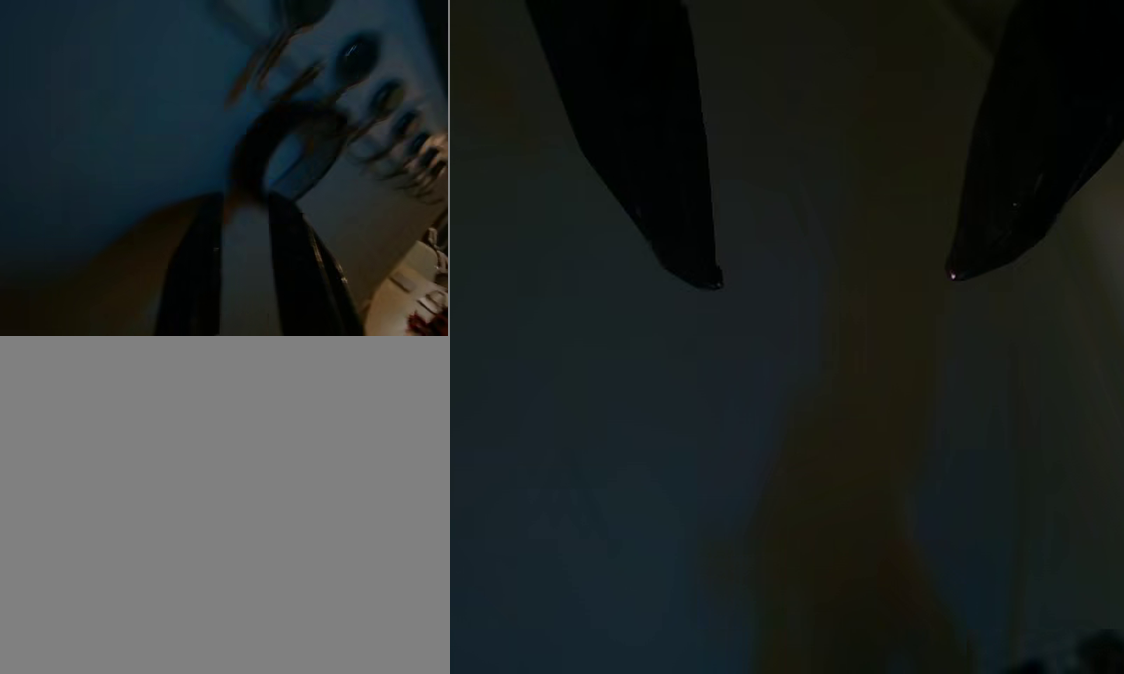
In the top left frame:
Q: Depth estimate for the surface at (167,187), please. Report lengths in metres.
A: Roughly 0.104 metres.
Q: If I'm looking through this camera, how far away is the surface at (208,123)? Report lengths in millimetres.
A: Roughly 98 millimetres.
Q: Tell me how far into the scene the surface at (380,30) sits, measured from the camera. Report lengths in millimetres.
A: Roughly 119 millimetres.
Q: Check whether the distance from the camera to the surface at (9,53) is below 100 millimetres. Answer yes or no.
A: Yes.
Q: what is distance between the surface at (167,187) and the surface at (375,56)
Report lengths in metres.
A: Roughly 0.110 metres.
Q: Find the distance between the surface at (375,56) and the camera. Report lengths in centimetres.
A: Roughly 12.7 centimetres.
